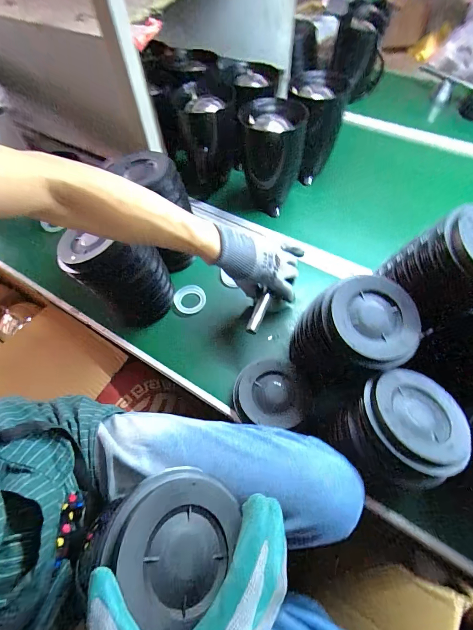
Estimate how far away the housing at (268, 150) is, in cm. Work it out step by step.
Endpoints: (272, 97), (272, 217)
Actual span ≈ 26.6 cm
Apparent span = 217 - 97 = 120 px
Focal length ≈ 310 px
Depth = focal length · actual span / apparent span = 310 · 26.6 / 120 = 68.7 cm
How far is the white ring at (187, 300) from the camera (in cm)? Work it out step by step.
Endpoints: (173, 300), (206, 300)
Actual span ≈ 6.3 cm
Apparent span = 206 - 173 = 33 px
Depth = focal length · actual span / apparent span = 310 · 6.3 / 33 = 59.2 cm
